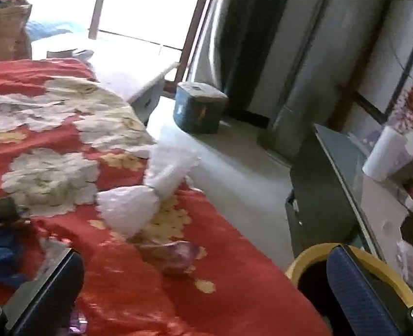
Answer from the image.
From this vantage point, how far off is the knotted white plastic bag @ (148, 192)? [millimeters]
About 278 millimeters.
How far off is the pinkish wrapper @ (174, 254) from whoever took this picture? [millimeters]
About 238 millimeters.
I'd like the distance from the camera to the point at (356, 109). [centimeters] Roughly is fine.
About 170 centimeters.
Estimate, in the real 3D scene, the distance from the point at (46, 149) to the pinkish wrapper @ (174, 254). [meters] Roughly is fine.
About 0.21 meters.
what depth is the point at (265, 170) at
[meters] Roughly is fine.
About 1.71 meters.
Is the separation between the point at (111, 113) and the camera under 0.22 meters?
No.
